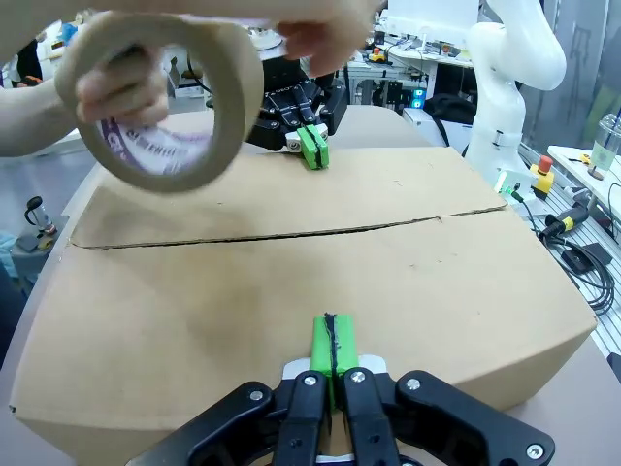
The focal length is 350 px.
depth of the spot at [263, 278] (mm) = 196
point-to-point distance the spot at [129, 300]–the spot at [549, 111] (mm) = 3781
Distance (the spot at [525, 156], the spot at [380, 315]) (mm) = 3414
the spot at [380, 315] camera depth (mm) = 178
